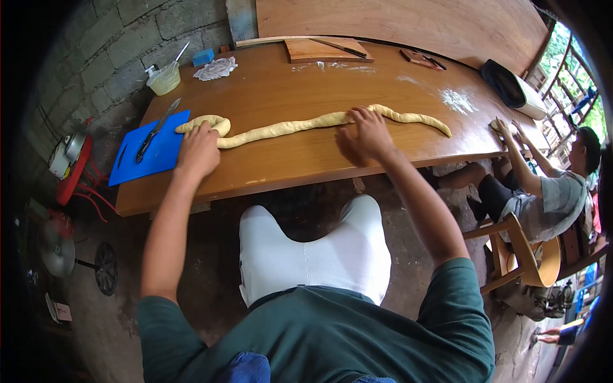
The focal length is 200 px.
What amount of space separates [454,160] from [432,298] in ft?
1.53

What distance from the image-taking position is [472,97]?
2.347ft

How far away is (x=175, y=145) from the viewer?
0.45 m

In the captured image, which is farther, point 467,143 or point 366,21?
point 366,21

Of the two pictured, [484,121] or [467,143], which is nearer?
[467,143]

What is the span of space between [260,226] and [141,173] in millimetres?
433

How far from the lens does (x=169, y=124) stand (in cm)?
48.3

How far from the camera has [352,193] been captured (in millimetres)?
1289

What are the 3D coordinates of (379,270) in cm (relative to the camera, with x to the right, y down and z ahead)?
(19.9, 24.2, 55.0)

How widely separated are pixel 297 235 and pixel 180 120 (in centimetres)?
90.6

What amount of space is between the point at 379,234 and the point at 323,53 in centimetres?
74.1

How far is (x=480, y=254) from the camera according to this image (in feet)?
3.51

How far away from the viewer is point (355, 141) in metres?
0.43

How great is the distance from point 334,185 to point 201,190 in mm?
970

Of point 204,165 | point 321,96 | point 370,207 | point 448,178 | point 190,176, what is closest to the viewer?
point 190,176

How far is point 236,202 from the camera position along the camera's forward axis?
4.145 ft

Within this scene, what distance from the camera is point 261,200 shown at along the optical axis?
46.77 inches

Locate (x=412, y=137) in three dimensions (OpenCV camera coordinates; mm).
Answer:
(290, -163, 521)

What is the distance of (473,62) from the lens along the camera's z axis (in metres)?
0.86

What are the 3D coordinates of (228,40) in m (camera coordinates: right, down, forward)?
(-0.448, -0.786, 0.712)

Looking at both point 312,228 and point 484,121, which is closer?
point 484,121

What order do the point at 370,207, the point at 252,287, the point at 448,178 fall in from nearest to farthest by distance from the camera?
the point at 252,287 → the point at 370,207 → the point at 448,178

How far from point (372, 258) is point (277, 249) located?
0.29 m
